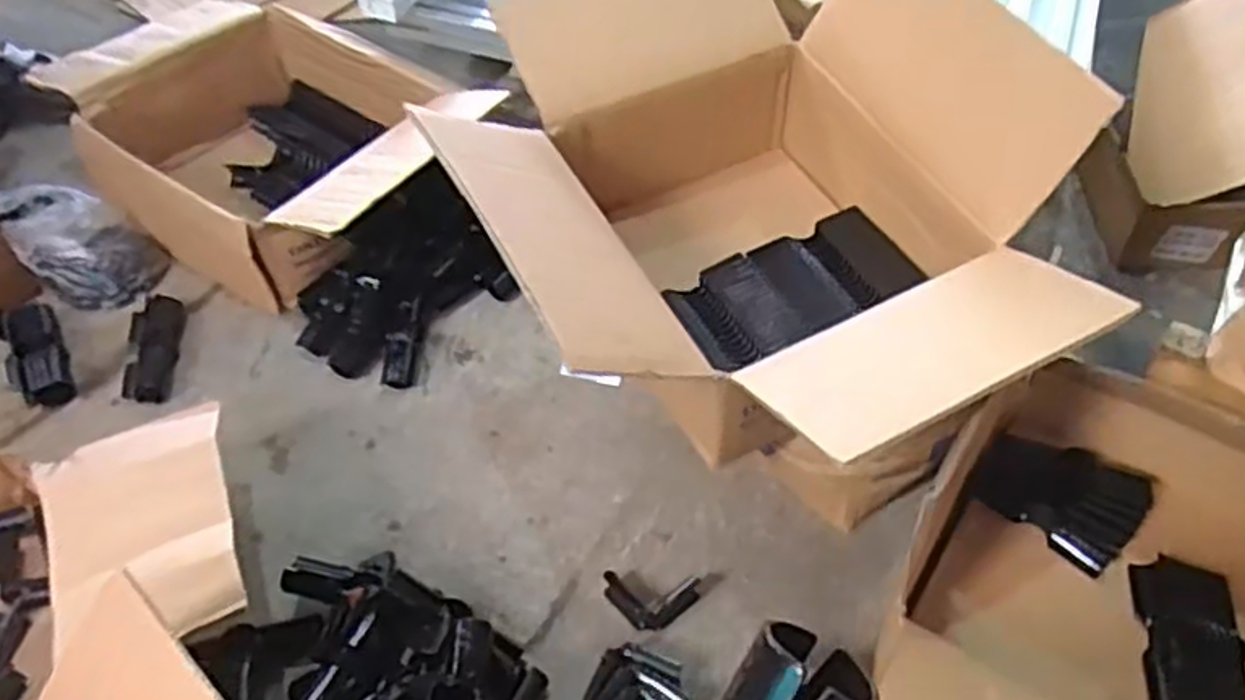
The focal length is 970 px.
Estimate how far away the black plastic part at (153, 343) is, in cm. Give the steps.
Edges: (163, 294), (142, 403)
Real size ~ 12.1 cm
Apparent size = sqrt((163 - 142)**2 + (403 - 294)**2) = 111 px
Depth = focal length * real size / apparent size = 970 * 12.1 / 111 = 105.7 cm
